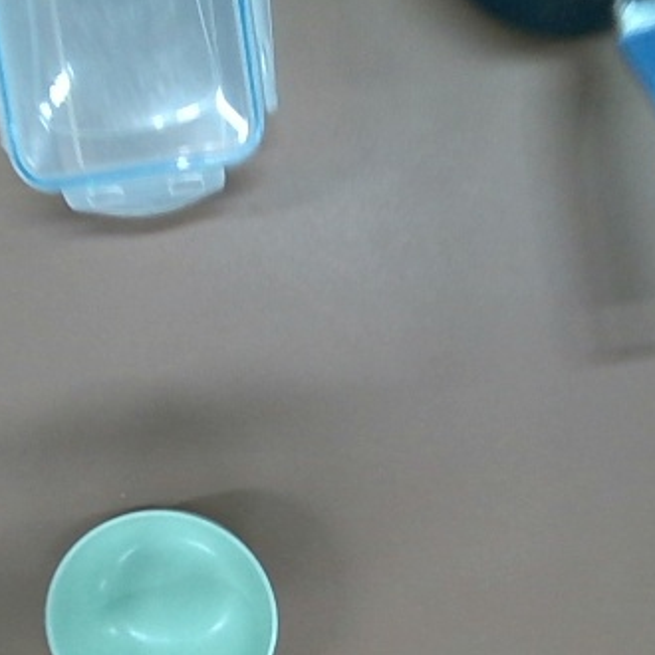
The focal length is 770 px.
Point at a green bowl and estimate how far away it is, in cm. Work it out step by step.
Position in the image: (159, 618)
Edge pixels: (44, 620), (276, 620)
Span in the image = 276 - 44 = 232 px
True span ≈ 13.5 cm
Depth = focal length * true span / span in the image = 770 * 13.5 / 232 = 44.8 cm
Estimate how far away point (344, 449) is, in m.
0.472
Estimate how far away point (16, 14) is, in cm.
38.2
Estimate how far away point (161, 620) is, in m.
0.487
